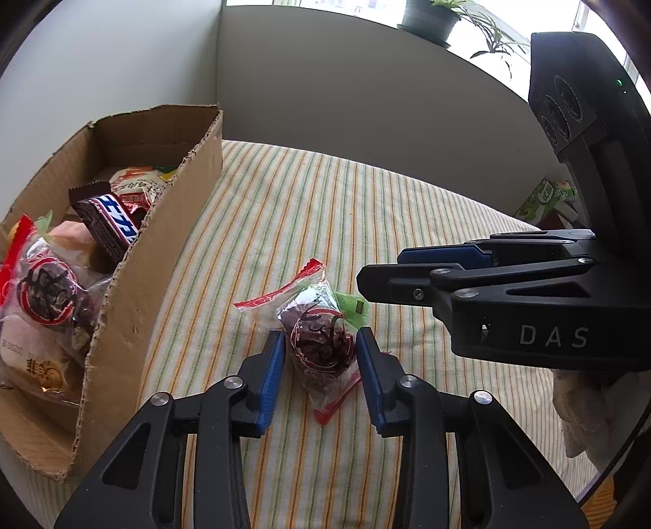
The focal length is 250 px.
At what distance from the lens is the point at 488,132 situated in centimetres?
52.8

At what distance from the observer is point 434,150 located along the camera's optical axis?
617mm

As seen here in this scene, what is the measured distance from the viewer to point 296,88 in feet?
1.66

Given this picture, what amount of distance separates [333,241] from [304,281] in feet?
0.20

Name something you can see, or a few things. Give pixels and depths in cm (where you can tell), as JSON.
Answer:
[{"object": "cardboard box", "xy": [162, 260], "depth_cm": 11.8}, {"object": "green box", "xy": [545, 200]}]

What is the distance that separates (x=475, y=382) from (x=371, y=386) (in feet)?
0.40

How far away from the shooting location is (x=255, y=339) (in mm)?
134

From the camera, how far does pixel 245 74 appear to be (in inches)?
18.48

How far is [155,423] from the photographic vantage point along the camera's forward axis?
51mm

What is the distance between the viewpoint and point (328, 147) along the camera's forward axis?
655 mm

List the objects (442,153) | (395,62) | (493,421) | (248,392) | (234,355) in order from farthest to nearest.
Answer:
(442,153) > (395,62) > (234,355) > (248,392) > (493,421)

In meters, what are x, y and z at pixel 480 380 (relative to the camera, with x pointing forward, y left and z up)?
(0.144, -0.118, -0.082)

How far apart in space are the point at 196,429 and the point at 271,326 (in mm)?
65

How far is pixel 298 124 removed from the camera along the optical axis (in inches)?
23.50

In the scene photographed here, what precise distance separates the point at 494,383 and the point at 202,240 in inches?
9.64

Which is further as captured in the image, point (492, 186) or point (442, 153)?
point (492, 186)

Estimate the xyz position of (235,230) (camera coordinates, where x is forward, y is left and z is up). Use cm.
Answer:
(17.2, 6.2, 2.8)

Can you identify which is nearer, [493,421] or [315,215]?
[493,421]
